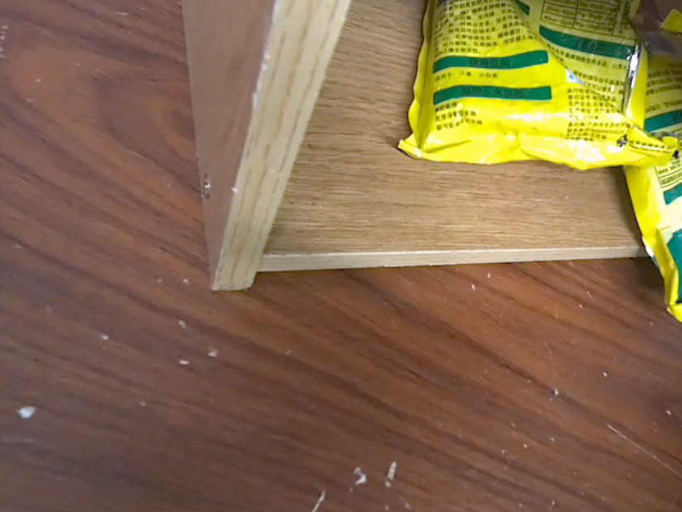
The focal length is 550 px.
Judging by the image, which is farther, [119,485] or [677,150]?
[677,150]

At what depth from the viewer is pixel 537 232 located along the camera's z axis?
0.730 feet

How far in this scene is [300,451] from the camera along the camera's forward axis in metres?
0.187

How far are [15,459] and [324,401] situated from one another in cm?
7.8

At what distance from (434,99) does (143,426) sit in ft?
0.460

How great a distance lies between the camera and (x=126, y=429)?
180 millimetres

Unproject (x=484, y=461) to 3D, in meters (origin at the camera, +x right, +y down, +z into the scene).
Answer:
(0.053, 0.072, 0.199)

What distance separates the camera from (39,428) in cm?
17.5

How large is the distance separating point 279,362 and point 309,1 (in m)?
0.122

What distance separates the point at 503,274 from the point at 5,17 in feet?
0.631

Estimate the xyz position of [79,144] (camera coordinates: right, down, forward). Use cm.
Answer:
(-7.8, -3.3, 20.8)

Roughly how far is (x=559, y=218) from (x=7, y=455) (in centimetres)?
19.5

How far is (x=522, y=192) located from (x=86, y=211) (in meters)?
0.155

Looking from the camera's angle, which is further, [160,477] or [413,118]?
[413,118]

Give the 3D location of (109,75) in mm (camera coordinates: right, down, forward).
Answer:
(-74, -58, 220)

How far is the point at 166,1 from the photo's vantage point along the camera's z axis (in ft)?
0.780

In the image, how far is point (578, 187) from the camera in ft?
0.780

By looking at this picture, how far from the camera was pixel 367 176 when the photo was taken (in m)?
0.210

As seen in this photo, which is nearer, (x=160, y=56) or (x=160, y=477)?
(x=160, y=477)

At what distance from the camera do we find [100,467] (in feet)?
0.573

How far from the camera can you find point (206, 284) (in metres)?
0.200
